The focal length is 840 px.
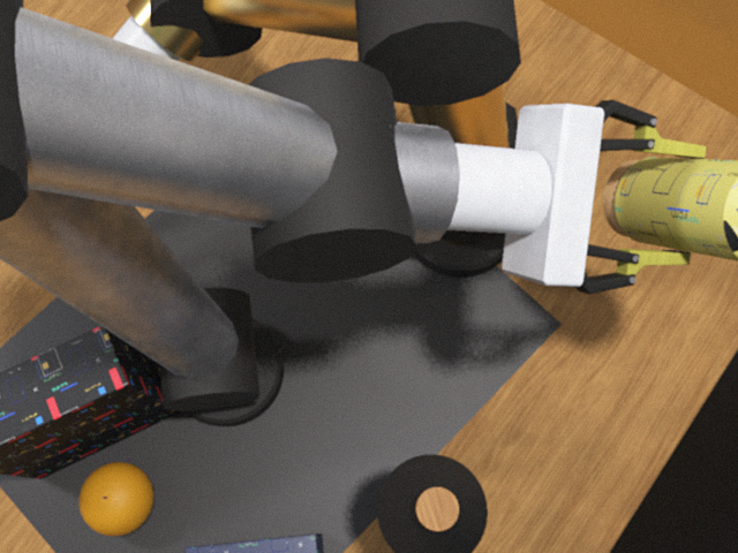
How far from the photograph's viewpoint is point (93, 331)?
2.476ft

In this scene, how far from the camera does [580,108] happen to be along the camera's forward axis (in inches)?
20.31

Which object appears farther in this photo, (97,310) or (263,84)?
(97,310)

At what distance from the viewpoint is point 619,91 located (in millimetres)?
1026

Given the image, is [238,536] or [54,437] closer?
[54,437]

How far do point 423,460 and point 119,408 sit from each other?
310 millimetres

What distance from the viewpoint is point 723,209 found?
1.737 feet

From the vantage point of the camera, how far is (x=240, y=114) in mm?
395

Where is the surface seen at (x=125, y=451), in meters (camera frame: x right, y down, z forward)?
(-0.267, 0.191, 0.917)

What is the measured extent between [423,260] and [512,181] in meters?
0.445

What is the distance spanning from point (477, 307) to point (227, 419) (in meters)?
0.305

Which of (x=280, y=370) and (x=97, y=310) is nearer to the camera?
(x=97, y=310)

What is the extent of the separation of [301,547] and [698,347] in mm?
485

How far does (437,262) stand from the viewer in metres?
0.934

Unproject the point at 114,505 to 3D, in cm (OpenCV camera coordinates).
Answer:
(-25.4, 22.8, 83.5)

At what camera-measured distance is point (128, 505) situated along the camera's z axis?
0.839 metres

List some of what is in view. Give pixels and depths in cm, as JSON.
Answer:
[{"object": "jar", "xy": [706, 206], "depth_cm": 54.3}, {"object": "box", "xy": [53, 408], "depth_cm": 73.6}, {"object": "bottle", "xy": [431, 507], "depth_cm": 59.3}]

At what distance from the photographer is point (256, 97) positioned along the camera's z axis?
41.3cm
